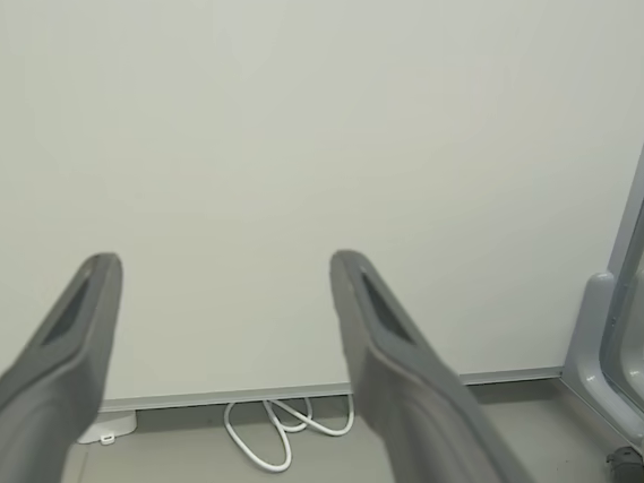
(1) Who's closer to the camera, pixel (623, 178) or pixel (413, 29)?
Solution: Pixel (413, 29).
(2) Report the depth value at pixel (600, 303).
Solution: Approx. 88.2 cm.
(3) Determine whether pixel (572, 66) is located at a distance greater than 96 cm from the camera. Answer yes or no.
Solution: No.
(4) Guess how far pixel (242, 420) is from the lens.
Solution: Approx. 85.1 cm.
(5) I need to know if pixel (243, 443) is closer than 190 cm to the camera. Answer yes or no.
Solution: Yes.
